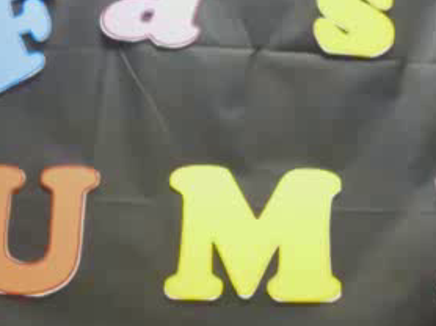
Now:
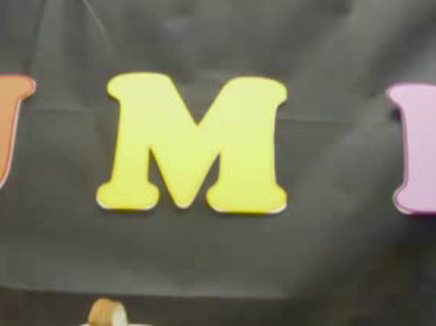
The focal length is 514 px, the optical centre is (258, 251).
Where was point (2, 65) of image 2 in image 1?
[64, 153]
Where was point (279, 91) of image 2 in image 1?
[334, 182]
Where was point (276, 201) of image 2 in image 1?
[332, 291]
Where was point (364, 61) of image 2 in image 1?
[414, 147]
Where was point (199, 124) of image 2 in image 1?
[259, 217]
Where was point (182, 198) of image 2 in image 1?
[245, 289]
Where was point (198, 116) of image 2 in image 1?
[257, 210]
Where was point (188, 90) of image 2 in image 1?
[247, 182]
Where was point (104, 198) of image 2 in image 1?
[171, 289]
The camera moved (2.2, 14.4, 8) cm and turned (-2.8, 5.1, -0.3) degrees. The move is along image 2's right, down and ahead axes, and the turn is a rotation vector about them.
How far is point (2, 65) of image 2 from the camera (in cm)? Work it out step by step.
Same point in image 1: (64, 153)
Lens distortion: too large to triangulate
Depth ≈ 90.0 cm
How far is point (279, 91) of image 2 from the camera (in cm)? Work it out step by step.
Same point in image 1: (334, 182)
Lens distortion: too large to triangulate
Depth ≈ 95.3 cm
